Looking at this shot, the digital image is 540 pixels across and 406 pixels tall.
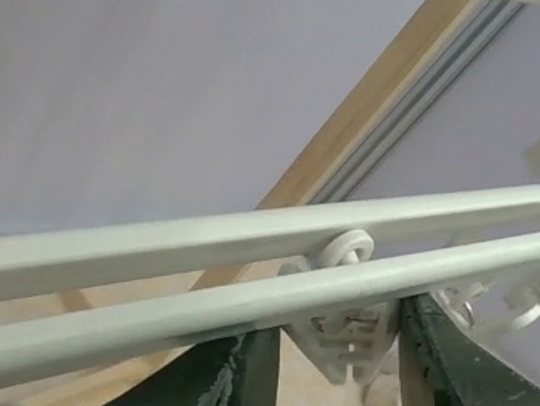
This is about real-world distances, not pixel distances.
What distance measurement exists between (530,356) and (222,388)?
787 millimetres

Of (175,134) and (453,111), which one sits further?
(453,111)

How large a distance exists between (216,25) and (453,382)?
1.779 feet

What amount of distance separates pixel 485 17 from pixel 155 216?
0.47 meters

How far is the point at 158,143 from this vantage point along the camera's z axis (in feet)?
2.22

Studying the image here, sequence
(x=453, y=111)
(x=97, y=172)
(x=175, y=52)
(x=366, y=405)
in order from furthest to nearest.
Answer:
(x=453, y=111) → (x=366, y=405) → (x=97, y=172) → (x=175, y=52)

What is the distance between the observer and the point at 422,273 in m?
0.12

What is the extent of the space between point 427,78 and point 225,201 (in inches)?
12.18

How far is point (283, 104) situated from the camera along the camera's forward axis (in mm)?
747

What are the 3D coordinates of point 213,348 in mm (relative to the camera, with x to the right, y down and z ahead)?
(-9, 23, 104)

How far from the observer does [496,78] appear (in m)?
0.82

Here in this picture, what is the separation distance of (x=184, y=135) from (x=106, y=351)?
604mm

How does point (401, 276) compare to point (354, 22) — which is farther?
point (354, 22)

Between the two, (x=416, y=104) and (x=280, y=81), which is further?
(x=416, y=104)

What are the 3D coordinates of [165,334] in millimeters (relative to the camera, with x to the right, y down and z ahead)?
(-15, 20, 101)

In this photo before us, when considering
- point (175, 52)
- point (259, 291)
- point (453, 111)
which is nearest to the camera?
point (259, 291)

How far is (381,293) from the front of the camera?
0.12 m

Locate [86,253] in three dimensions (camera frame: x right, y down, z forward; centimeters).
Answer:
(-2.6, 0.7, 9.9)

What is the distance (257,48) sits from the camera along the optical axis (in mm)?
645

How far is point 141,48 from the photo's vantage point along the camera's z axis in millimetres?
566

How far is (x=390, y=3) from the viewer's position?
69.9 centimetres

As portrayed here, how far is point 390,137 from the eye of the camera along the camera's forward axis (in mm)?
905

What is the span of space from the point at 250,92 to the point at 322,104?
0.413ft
